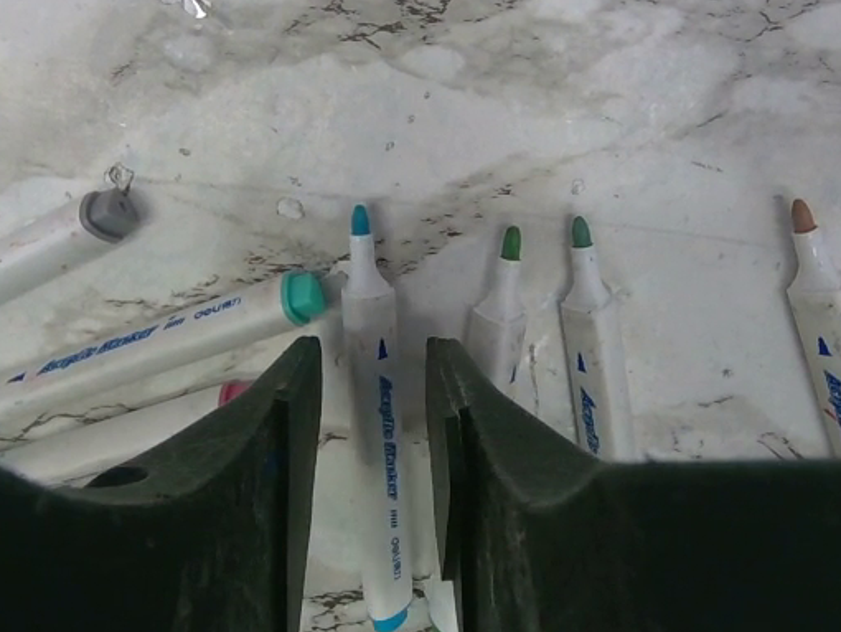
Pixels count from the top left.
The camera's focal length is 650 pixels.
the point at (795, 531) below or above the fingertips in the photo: Below.
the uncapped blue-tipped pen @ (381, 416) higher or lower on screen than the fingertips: Lower.
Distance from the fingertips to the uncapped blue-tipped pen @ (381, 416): 0.019 meters.
